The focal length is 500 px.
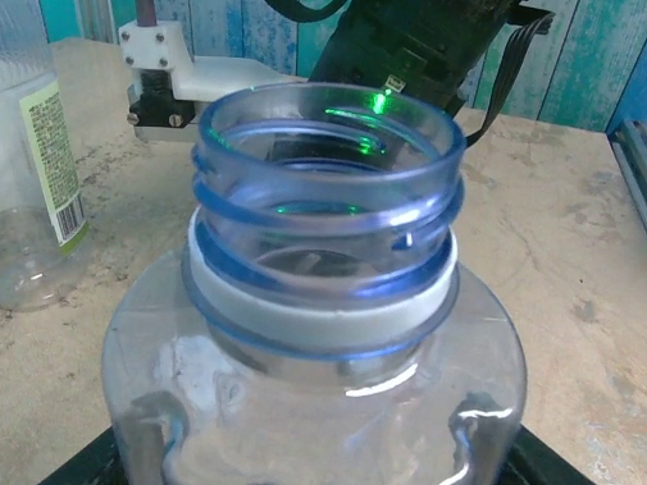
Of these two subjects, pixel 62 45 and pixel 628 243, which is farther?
pixel 62 45

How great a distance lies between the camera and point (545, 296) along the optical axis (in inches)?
12.57

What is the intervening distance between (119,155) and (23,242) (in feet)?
0.624

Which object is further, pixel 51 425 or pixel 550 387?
pixel 550 387

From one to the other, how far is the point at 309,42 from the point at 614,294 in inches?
19.50

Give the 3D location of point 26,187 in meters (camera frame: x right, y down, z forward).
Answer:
(-0.142, -0.026, 0.234)

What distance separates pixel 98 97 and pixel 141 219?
0.246 m

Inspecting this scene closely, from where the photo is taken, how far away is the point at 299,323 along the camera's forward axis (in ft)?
0.261

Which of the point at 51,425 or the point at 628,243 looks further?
the point at 628,243

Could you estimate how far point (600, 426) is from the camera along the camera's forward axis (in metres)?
0.242

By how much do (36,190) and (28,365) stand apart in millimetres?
86

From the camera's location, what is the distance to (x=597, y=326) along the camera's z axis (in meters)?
0.300

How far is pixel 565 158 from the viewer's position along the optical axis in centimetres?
49.9

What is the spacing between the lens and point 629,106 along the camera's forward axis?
0.596 metres

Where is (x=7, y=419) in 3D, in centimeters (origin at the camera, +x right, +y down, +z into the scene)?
(-14.0, 7.8, 21.6)

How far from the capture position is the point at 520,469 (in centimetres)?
6.5

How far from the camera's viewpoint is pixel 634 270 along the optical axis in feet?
1.152
